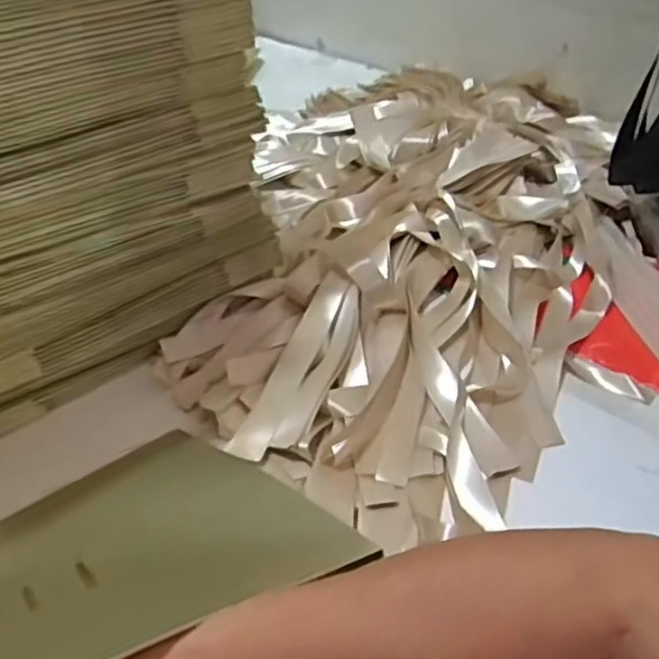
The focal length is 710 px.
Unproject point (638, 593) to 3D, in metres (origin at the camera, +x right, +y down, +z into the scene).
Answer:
(0.122, 0.105, 0.264)

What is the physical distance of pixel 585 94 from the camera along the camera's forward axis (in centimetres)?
99.6

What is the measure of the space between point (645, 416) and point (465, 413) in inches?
5.97

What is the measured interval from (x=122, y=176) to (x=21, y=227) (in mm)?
84

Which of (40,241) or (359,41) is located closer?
(40,241)

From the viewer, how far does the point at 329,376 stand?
0.599 m

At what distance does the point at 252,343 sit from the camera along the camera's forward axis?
25.50 inches

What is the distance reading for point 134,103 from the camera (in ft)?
1.847

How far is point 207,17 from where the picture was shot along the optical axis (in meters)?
0.549

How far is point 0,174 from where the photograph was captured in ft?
1.762

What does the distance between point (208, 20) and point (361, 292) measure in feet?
0.834

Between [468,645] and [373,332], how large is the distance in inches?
15.69

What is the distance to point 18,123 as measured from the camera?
0.526m

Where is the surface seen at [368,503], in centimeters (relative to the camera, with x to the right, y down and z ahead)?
(3.0, 13.0, 51.9)

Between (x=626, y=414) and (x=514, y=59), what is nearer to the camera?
(x=626, y=414)

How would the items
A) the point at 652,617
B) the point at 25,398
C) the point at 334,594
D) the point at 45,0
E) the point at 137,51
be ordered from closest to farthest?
the point at 652,617 → the point at 334,594 → the point at 45,0 → the point at 137,51 → the point at 25,398

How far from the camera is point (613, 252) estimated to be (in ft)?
2.505

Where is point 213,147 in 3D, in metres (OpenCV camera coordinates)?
(-0.091, -0.145, 0.594)

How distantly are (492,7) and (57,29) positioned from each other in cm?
81.3

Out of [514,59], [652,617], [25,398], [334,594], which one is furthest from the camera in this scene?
[514,59]

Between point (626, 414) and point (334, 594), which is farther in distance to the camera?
point (626, 414)

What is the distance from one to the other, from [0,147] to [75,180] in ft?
0.185

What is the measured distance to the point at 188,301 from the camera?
2.193 feet
